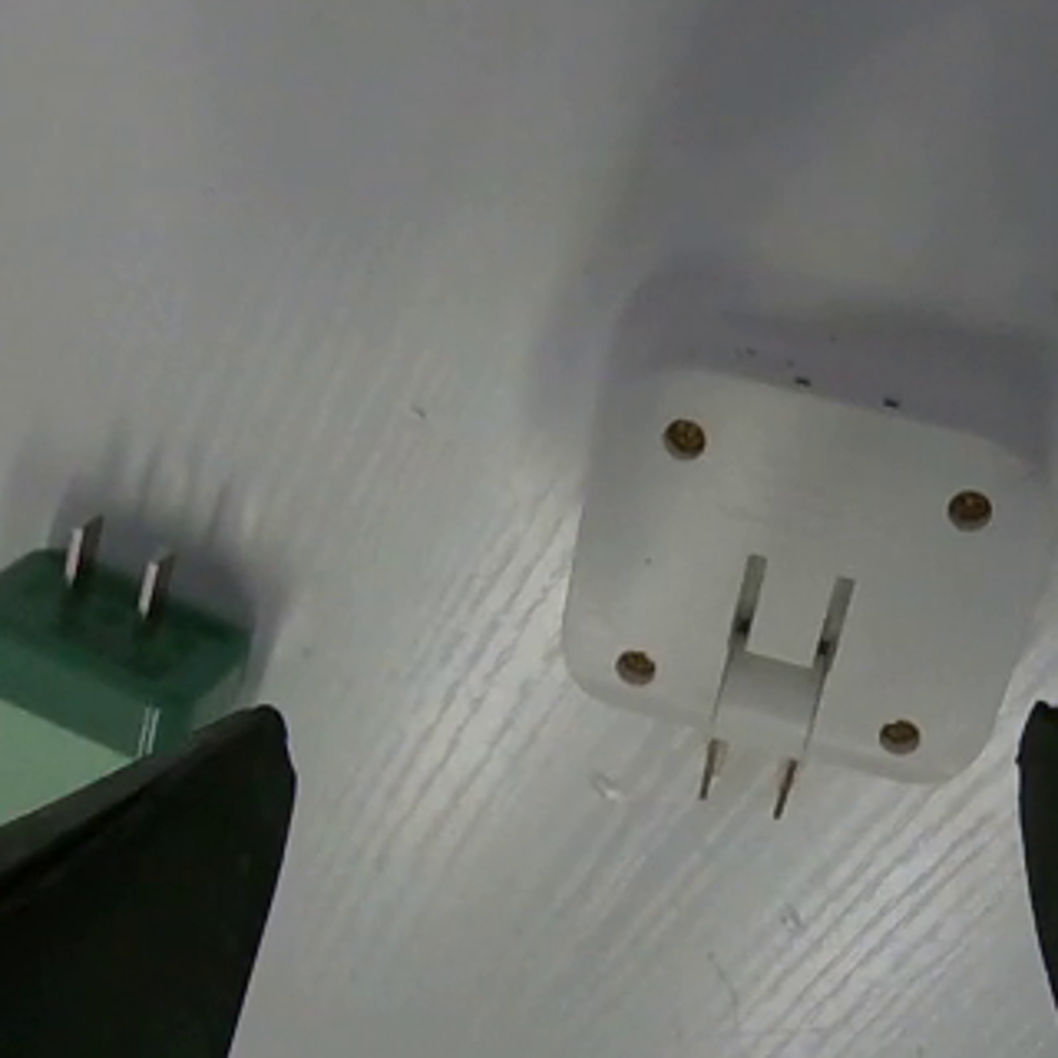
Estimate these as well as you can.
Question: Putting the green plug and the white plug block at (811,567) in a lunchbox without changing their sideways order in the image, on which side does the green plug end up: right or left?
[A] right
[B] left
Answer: [B]

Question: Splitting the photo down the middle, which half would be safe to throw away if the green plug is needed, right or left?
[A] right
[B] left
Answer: [A]

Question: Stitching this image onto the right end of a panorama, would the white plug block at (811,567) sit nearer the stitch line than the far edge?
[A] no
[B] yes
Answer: [A]

